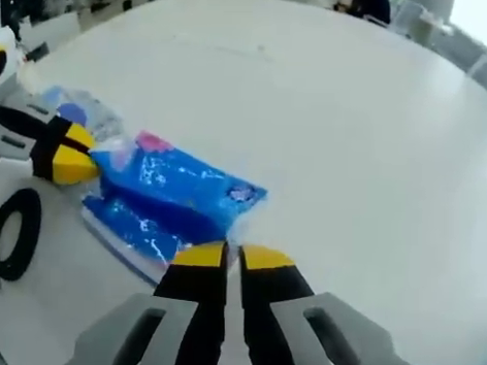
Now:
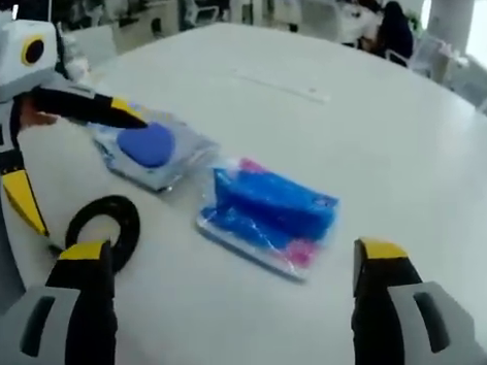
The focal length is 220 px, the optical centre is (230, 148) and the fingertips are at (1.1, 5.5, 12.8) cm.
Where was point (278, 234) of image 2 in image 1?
[169, 238]
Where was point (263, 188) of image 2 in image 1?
[157, 175]
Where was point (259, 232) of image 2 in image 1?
[145, 234]
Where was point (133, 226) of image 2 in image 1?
[32, 222]
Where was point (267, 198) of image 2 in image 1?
[157, 190]
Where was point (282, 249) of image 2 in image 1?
[170, 258]
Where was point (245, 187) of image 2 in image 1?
[134, 173]
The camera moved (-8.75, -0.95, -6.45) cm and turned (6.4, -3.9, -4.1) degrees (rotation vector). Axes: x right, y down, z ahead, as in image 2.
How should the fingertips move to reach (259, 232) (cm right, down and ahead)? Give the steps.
Match in image 1: (145, 234)
Lens distortion: too large to triangulate
Depth ≈ 20.6 cm
Right of the camera ≈ 2.9 cm
Down from the camera ≈ 8.3 cm
From the fingertips = (right, down, depth) - fingertips = (2.9, 8.3, 20.6) - (1.1, 5.5, 12.8) = (1.8, 2.8, 7.8) cm
Between the fingers? no
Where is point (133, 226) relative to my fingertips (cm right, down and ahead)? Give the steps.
Match in image 1: (32, 222)
Lens distortion: too large to triangulate
Depth ≈ 21.4 cm
Right of the camera ≈ -10.6 cm
Down from the camera ≈ 8.5 cm
From the fingertips = (right, down, depth) - fingertips = (-10.6, 8.5, 21.4) - (1.1, 5.5, 12.8) = (-11.7, 3.0, 8.6) cm
Between the fingers? no
